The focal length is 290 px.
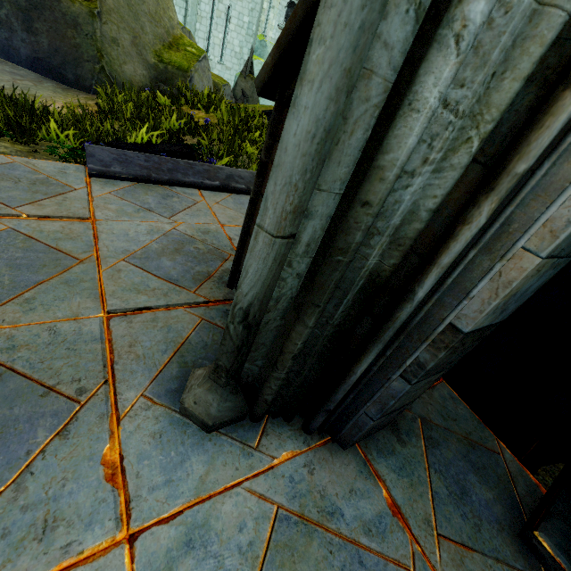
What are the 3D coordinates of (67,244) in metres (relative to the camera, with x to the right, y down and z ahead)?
(-1.57, -0.30, 2.06)

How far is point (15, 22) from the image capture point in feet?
20.5

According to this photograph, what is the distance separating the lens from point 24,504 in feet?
3.33

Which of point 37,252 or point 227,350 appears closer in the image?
point 227,350

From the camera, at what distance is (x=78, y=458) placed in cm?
116

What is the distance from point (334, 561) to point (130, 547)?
2.60 feet

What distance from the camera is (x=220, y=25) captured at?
18219 mm

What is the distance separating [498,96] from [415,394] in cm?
124

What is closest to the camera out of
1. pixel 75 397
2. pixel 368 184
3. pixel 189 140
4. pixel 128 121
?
pixel 368 184

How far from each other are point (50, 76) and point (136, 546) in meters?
9.13

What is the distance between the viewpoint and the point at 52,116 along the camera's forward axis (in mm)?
3617

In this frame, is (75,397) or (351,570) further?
(75,397)

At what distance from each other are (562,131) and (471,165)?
0.62 feet

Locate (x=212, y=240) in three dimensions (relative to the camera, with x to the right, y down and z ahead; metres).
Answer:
(-0.68, -0.42, 2.67)

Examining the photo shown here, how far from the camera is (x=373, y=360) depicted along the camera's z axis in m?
1.22

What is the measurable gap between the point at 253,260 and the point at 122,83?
7698 mm

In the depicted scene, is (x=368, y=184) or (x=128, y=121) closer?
(x=368, y=184)

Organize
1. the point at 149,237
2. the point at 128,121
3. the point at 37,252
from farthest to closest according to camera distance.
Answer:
the point at 128,121, the point at 149,237, the point at 37,252

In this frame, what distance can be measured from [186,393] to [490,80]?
1.56 metres

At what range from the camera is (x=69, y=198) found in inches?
96.3

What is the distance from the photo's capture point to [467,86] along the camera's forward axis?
656 mm

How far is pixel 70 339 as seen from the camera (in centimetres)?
153

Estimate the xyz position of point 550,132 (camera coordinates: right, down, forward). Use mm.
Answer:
(611, -352, 657)
